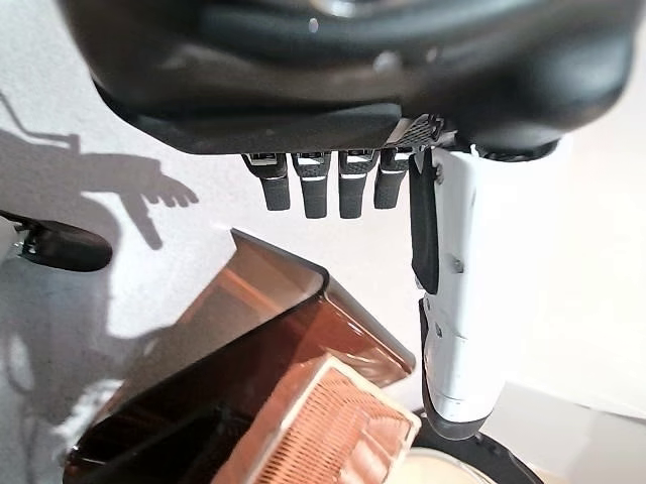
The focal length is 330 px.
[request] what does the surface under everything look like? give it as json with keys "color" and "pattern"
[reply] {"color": "white", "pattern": "plain"}
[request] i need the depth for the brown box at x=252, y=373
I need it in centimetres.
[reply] 41.2 cm.
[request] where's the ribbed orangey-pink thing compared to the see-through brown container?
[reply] right next to it
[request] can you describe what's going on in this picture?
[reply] a black and white robot hand is hanging over a pale surface, with its dark fingers pointing down. below it there's a shiny see-through brown container and a ribbed orangey-pink object with a pale rim. strong light is throwing a shadow of a hand onto the surface at the left.
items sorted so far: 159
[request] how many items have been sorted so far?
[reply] 159 items have been sorted so far.
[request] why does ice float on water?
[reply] ice floats because water expands as it freezes, which makes it less dense than liquid water.
